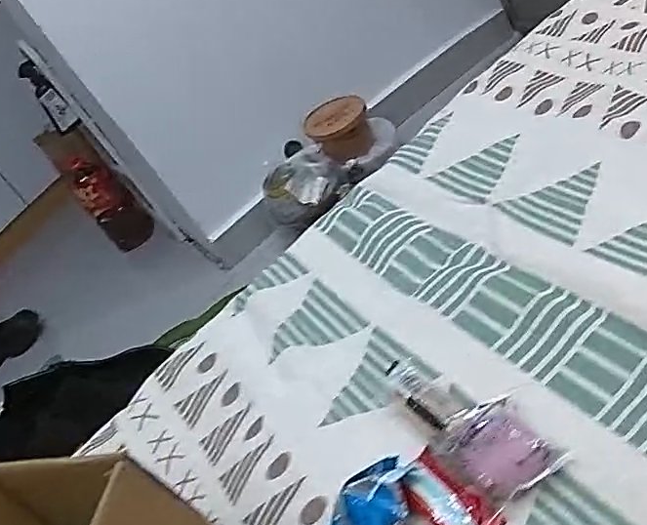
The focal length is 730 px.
the pink packet at 502,452 depth estimate (inches):
12.5
the open cardboard box at 150,515 / the spot at 361,97 distance (inches):
54.0
viewer distance to the spot at 639,157 (inches):
17.3
the thin dark bar at 424,400 depth estimate (inches):
14.7
nearer to lens (the spot at 238,343 / the open cardboard box at 150,515):
open cardboard box at 150,515
